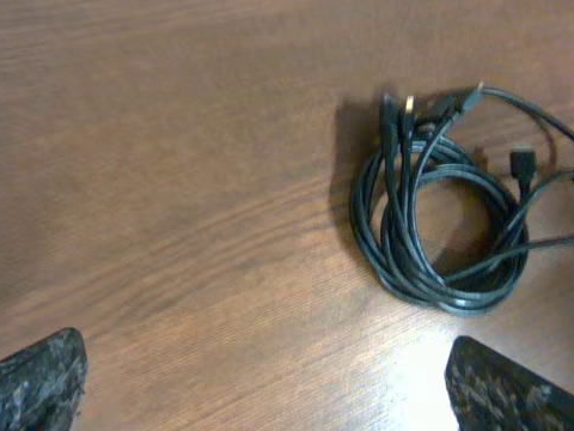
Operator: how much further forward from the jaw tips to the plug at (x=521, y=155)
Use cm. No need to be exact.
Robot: Roughly 20 centimeters.
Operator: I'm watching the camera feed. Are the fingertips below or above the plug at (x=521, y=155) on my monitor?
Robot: The fingertips appear below the plug at (x=521, y=155) in the picture.
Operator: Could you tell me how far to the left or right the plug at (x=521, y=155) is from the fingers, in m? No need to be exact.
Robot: Roughly 0.18 meters to the right for the plug at (x=521, y=155).
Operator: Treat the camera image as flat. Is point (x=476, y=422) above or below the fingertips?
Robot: Point (x=476, y=422) appears below the fingertips in the camera image.
